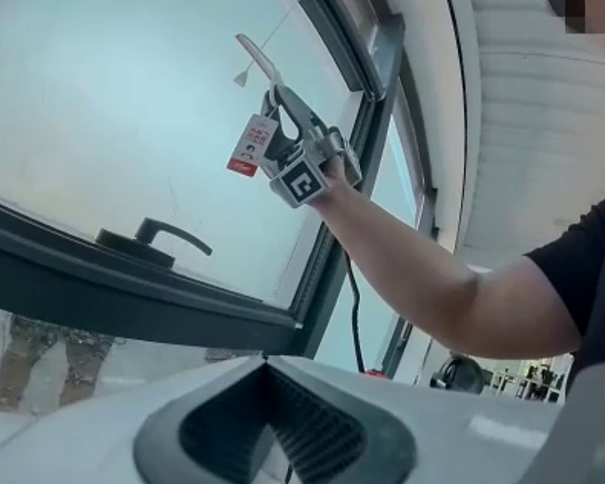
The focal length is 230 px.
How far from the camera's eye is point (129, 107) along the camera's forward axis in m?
0.242

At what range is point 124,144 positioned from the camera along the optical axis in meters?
0.250

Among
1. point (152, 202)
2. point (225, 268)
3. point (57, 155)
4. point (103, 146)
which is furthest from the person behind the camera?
point (225, 268)

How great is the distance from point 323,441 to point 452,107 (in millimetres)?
1985

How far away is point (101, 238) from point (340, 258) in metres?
0.530

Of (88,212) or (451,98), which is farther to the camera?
(451,98)

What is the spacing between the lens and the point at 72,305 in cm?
18.1

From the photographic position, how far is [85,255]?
0.645 ft

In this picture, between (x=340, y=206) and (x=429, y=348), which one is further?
(x=429, y=348)

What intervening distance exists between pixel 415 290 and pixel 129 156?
1.458ft

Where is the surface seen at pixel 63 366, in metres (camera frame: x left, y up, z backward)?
(0.364, -0.203, -0.219)

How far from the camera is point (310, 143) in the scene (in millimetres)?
322

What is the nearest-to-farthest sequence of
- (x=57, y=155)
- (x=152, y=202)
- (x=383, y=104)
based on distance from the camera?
(x=57, y=155), (x=152, y=202), (x=383, y=104)

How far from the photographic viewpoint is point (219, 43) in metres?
0.329

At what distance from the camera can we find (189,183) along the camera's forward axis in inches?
13.57

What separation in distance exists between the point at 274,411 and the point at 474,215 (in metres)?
3.729

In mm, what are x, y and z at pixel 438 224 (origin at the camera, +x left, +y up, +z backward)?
(-1870, 235, -3018)

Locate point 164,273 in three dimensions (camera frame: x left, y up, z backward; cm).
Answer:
(19.5, -4.6, -29.0)

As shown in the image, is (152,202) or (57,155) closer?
(57,155)

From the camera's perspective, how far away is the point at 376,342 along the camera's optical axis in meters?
1.650

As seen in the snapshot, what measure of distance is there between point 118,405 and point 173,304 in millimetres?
276

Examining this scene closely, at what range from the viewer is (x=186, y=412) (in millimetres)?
56

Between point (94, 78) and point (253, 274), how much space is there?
1.503 ft
